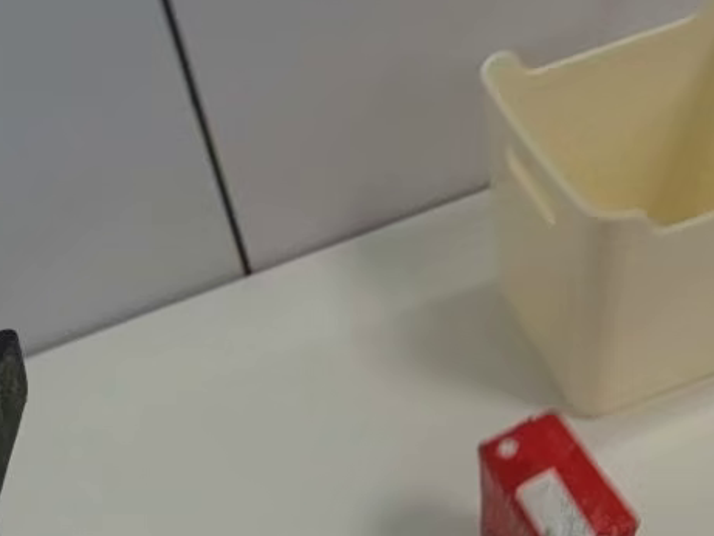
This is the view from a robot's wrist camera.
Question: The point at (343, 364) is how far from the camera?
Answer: Its depth is about 45.9 cm.

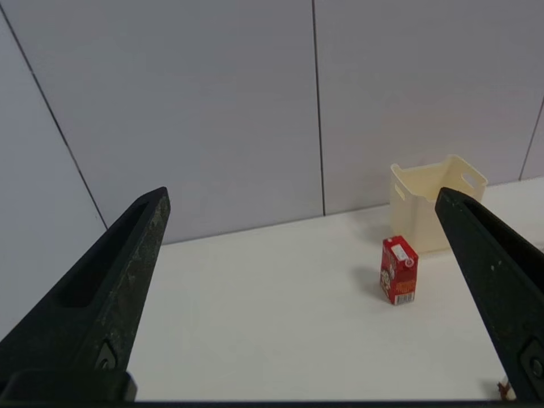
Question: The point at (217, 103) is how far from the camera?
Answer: Its depth is about 56.2 cm.

